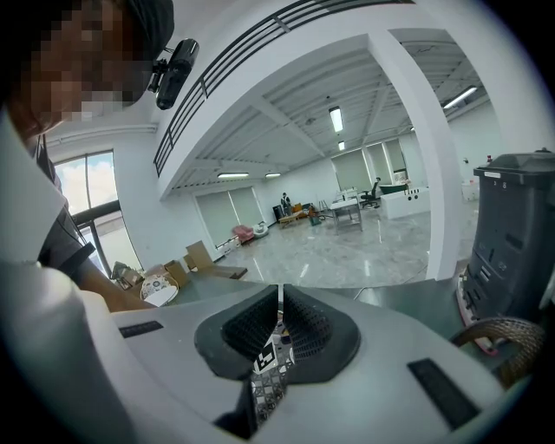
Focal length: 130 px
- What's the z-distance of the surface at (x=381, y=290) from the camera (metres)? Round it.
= 1.1
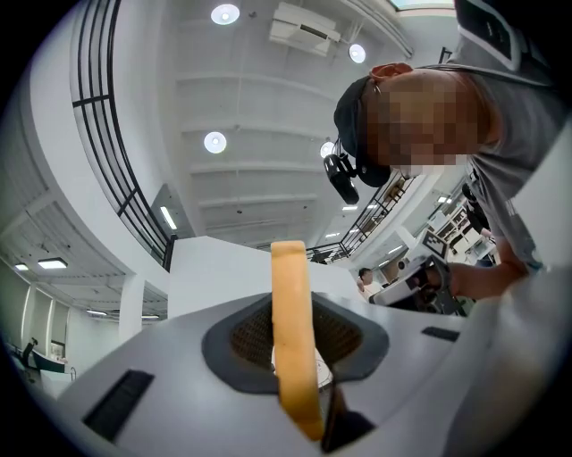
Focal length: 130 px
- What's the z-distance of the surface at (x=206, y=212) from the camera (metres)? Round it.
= 5.3
